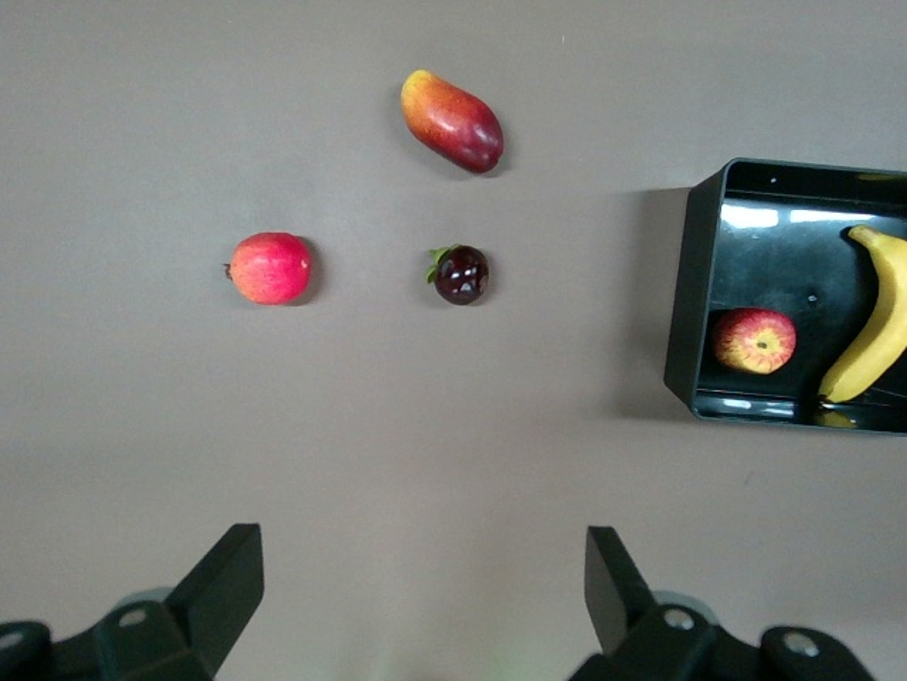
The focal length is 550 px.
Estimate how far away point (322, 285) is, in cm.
61.2
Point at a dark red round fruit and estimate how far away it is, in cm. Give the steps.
Pixel: (458, 273)
Opposite edges: (427, 275), (488, 275)
Span in pixels = 488 - 427 = 61 px
Real span ≈ 6.4 cm
Distance from the camera = focal length * real span / span in pixels = 550 * 6.4 / 61 = 57.7 cm
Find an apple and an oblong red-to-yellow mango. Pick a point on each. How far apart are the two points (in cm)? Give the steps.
Apple: at (754, 339), depth ≈ 54.4 cm
Oblong red-to-yellow mango: at (448, 119), depth ≈ 52.9 cm
Offset across the image ≈ 37.1 cm
Depth offset = 54.4 - 52.9 = 1.5 cm
Total distance = sqrt(offset across the image^2 + depth offset^2) = sqrt(37.1^2 + 1.5^2) = 37.1 cm
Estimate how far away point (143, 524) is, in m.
0.658
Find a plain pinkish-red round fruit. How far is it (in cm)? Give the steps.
Pixel: (269, 268)
Opposite edges: (228, 268), (309, 268)
Span in pixels = 309 - 228 = 81 px
Real span ≈ 7.9 cm
Distance from the camera = focal length * real span / span in pixels = 550 * 7.9 / 81 = 53.6 cm
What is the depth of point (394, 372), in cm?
62.4
